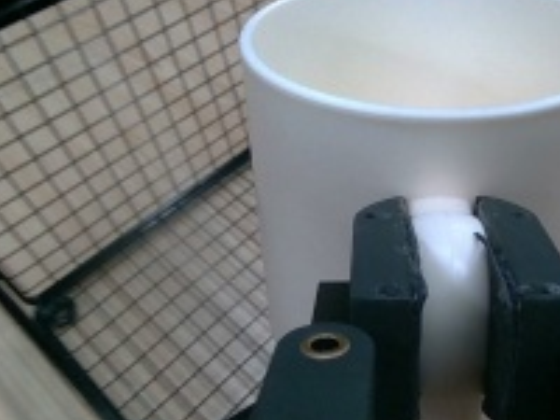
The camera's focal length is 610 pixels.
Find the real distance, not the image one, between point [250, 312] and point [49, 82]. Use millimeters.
about 247 mm

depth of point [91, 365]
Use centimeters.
about 30.4 cm

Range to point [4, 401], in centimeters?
about 30.0 cm

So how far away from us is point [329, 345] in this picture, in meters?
about 0.069 m

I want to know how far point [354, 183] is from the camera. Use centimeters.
about 9.8 cm

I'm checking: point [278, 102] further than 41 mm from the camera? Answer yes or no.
yes

